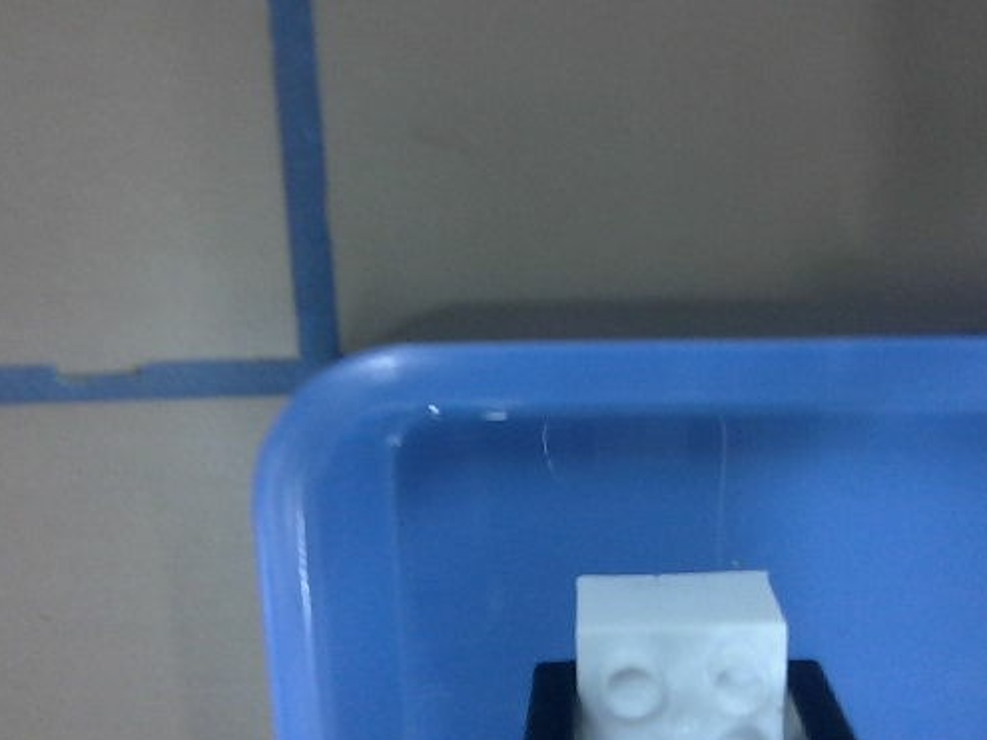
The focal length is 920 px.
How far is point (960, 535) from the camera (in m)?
0.235
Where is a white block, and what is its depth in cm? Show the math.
Location: (680, 653)
Edges: (579, 693), (784, 693)
Size in pixels = 784 - 579 = 205 px
Physical size ≈ 3.1 cm
Distance from the camera = focal length × physical size / size in pixels = 920 × 3.1 / 205 = 13.9 cm
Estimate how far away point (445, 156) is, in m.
0.211
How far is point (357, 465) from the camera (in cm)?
22.3
